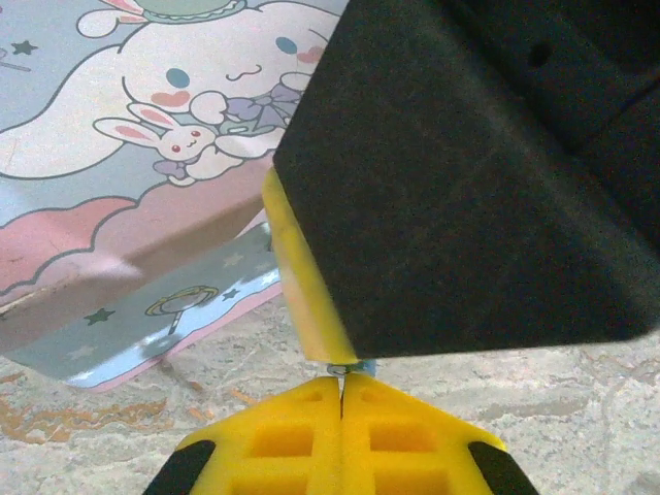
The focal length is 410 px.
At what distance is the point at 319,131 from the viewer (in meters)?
0.061

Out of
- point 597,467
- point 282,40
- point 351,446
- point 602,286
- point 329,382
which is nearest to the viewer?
point 602,286

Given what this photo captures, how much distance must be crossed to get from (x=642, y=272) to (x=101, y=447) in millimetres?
151

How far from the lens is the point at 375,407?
0.244ft

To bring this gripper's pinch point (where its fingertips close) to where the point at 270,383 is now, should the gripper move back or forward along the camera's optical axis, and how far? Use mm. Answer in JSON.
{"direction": "forward", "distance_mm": 52}

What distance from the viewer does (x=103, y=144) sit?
9.8 centimetres

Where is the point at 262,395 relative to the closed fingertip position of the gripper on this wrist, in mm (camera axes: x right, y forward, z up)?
(-27, 50, -17)

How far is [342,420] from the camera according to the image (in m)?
0.070

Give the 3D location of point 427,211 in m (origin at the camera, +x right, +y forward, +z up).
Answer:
(0.011, 0.049, 0.004)

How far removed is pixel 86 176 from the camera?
9.3 cm

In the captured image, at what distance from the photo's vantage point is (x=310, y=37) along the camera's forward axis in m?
0.129

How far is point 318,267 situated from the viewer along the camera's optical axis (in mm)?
62

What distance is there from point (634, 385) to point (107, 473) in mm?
198

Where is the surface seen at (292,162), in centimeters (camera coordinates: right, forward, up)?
(-0.7, 6.6, 1.4)

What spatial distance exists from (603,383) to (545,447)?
0.131ft

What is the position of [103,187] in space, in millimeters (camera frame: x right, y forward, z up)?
(-54, 93, 14)

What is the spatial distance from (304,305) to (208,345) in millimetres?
98

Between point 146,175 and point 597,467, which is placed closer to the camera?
point 146,175

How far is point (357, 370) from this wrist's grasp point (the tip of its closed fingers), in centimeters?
1.0

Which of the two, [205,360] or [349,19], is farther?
[205,360]

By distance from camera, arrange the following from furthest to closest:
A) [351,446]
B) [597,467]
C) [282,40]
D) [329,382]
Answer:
[597,467] > [282,40] > [329,382] > [351,446]

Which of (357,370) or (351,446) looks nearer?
(351,446)

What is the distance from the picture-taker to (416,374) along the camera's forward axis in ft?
0.505

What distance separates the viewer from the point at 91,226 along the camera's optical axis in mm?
88

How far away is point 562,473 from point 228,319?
0.133 meters

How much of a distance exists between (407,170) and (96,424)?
0.448 feet

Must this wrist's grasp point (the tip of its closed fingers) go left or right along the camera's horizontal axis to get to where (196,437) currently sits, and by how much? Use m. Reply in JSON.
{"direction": "left", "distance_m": 0.024}
